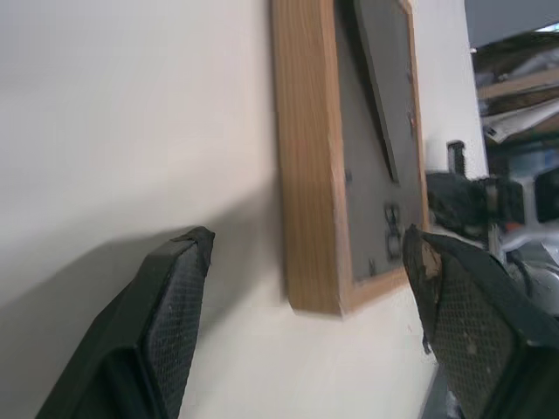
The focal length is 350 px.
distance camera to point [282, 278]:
0.140 metres
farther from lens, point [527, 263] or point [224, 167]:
point [527, 263]
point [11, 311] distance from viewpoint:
0.070 metres
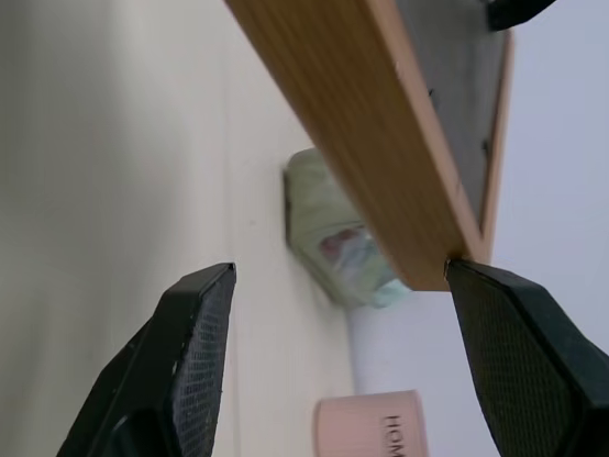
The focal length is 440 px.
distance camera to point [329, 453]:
0.390 metres
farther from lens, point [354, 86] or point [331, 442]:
point [331, 442]
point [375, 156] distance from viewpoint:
0.091 metres
